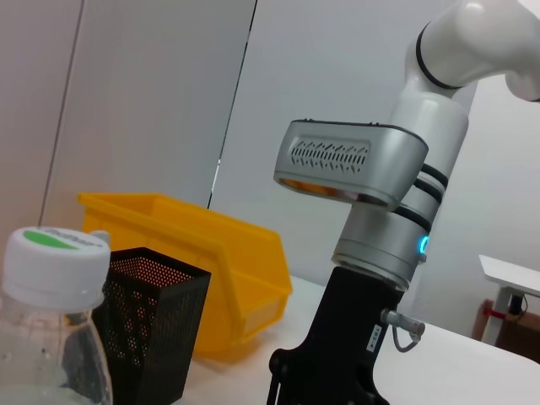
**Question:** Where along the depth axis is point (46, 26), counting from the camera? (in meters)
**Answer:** Close to 0.518 m.

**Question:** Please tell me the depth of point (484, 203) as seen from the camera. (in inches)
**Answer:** Its depth is about 101.1 in.

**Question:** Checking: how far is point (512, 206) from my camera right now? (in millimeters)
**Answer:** Its depth is about 2527 mm.

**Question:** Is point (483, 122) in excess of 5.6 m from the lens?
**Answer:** no

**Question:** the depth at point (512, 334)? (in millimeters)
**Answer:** That's 2245 mm.

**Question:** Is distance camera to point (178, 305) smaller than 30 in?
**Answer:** yes

